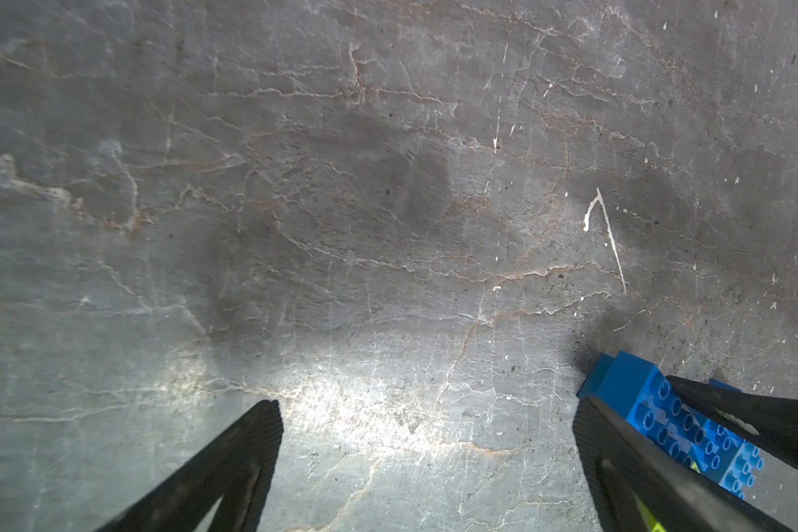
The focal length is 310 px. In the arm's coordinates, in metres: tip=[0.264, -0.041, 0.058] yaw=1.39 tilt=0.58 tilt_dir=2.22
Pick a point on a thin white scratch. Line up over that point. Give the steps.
Thin white scratch: at (599, 200)
Spot straight below the gripper: (385, 360)
Gap right in the image ≈ 0.131 m
Gap up in the image ≈ 0.071 m
Image right, in the arm's axes = (cos(yaw), sin(yaw)) = (cos(1.39), sin(1.39)) = (0.180, 0.984)
Image up, in the arm's axes = (-sin(yaw), cos(yaw)) = (-0.984, 0.180)
Move = gap right · image right + gap up · image up = 0.131 · (0.180, 0.984) + 0.071 · (-0.984, 0.180) = (-0.046, 0.142) m
Goal = tip + move = (0.264, -0.041) + (-0.046, 0.142) = (0.218, 0.101) m
Distance to move = √((-0.046)² + 0.142²) = 0.149 m
Lined up already (within 0.02 m)? 0.149 ≥ 0.02, so no
